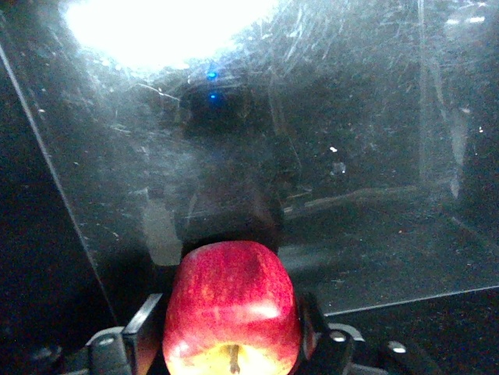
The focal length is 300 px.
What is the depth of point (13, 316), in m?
0.146
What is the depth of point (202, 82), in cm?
14.4
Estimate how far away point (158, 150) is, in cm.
15.6
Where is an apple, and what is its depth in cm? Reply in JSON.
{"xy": [232, 320], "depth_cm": 12.0}
